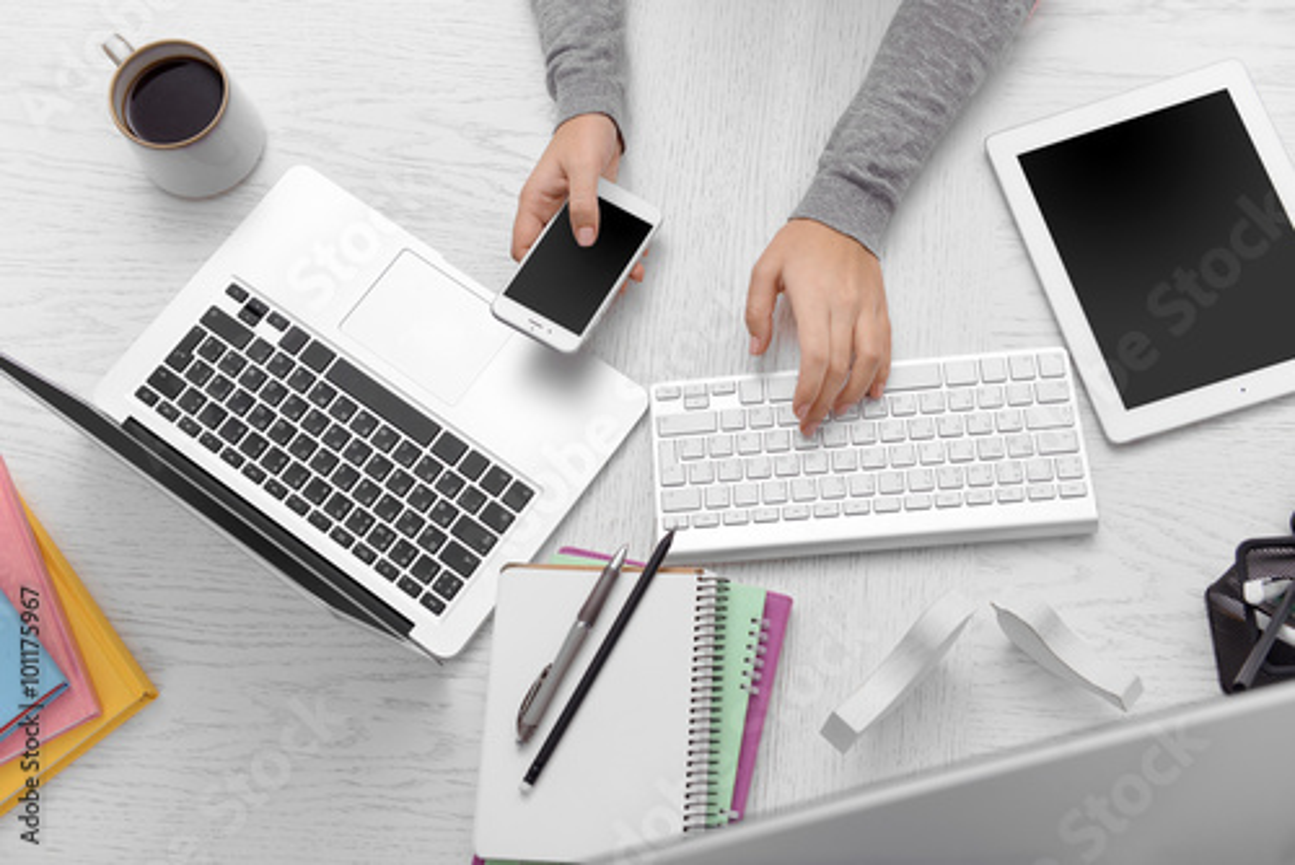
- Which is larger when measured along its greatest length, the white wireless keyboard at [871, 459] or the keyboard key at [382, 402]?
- the white wireless keyboard
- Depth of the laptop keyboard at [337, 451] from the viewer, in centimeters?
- about 116.7 centimeters
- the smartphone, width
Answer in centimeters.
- about 6.1 centimeters
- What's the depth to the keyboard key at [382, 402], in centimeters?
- about 117.7 centimeters
